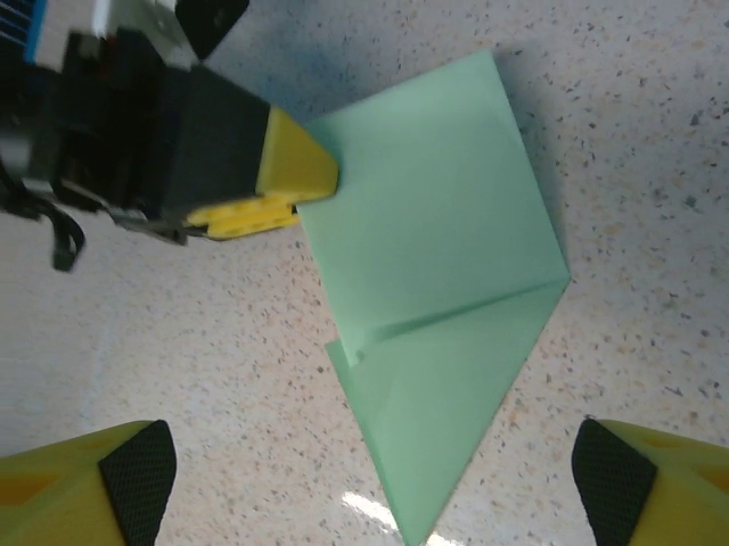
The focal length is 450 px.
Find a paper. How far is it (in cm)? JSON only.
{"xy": [436, 249], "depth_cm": 18.5}
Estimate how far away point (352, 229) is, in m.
0.20
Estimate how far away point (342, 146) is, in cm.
19.8
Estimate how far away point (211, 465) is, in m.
0.28
